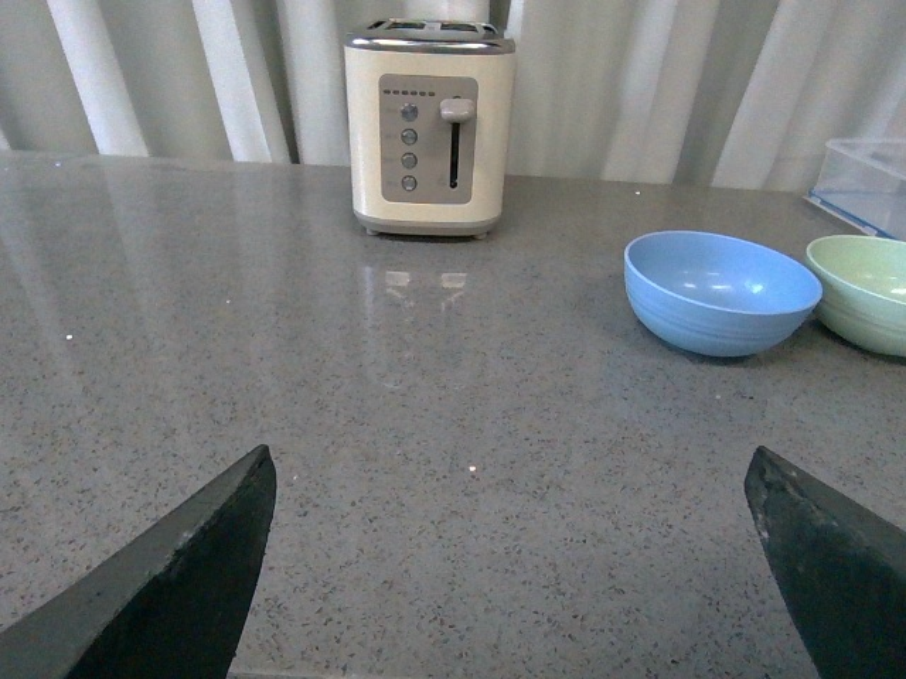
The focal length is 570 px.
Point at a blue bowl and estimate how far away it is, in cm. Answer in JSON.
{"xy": [721, 290], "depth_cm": 46.1}
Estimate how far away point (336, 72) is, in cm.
69.8
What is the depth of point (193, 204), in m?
0.635
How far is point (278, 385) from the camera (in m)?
0.362
